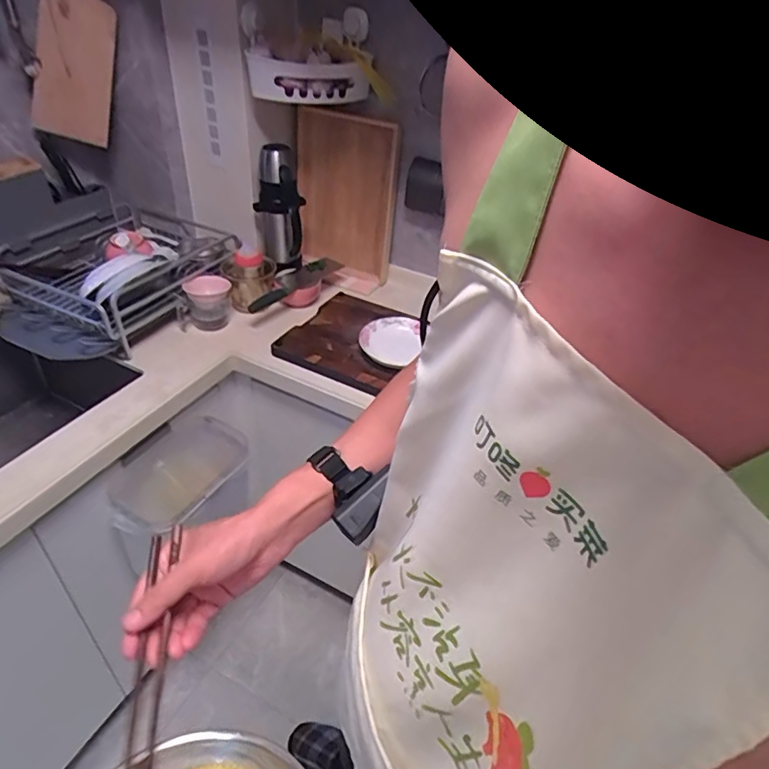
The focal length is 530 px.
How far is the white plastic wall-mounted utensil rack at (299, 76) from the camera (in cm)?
110.7
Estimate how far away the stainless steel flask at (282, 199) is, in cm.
125.1
